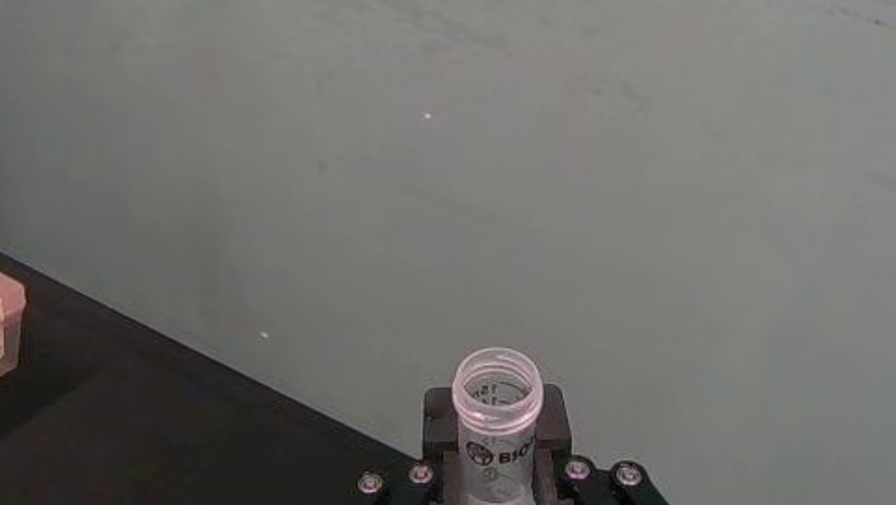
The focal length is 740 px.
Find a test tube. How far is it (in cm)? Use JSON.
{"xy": [498, 382], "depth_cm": 15.0}
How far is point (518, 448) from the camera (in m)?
0.14
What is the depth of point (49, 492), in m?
0.34
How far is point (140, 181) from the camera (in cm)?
88.2
